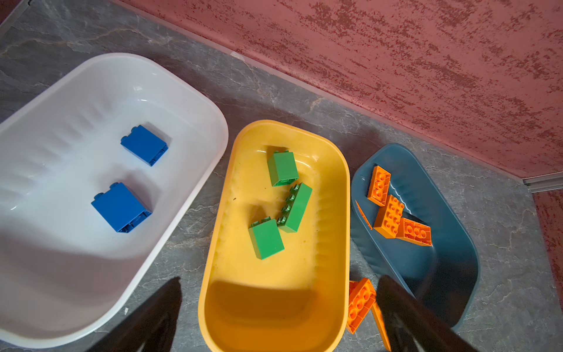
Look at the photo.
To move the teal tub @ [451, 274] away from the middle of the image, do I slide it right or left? right
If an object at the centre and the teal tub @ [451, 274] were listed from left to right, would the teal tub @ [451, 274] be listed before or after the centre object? after
